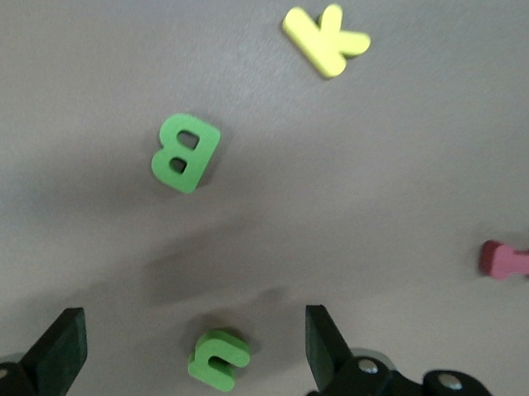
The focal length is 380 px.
end effector lateral offset to the pink letter at (502, 258) = right: 14.0 centimeters
the small green letter at (219, 359) horizontal side vs hand = right
axial distance tip to the small green letter at (219, 359) = 1.3 centimeters
